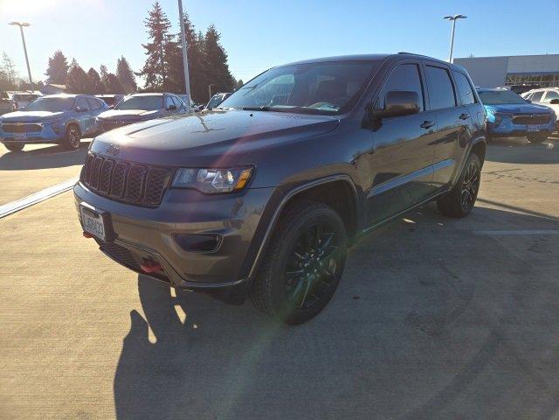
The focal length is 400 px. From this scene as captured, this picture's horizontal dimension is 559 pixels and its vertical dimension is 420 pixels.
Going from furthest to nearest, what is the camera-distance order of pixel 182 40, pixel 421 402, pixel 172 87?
1. pixel 172 87
2. pixel 182 40
3. pixel 421 402

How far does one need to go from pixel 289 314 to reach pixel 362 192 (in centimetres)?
105

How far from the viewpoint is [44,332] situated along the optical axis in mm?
2777

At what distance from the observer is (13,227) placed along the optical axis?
4887 mm

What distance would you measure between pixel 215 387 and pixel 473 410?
139 centimetres

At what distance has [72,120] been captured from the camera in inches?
480

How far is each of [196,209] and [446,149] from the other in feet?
10.4

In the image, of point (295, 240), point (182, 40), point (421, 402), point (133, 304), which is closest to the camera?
point (421, 402)

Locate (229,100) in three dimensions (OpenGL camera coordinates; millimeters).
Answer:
(-519, 1133, -4094)

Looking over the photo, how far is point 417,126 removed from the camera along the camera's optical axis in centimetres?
364

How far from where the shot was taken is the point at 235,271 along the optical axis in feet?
7.45

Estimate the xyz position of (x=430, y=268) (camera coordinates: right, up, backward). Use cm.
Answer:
(142, -55, -372)

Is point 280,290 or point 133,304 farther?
point 133,304

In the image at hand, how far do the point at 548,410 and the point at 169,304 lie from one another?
252cm

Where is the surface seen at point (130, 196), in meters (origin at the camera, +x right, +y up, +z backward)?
(-0.90, 0.08, -2.39)

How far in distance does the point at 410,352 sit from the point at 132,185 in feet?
6.65

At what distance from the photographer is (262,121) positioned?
2.85m

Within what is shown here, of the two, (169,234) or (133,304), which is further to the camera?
(133,304)

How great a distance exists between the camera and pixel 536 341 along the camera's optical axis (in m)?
2.62

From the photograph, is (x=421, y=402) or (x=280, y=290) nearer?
(x=421, y=402)

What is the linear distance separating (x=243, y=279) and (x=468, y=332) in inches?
64.0

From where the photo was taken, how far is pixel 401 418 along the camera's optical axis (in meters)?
2.02

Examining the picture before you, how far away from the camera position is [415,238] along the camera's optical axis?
14.7 ft
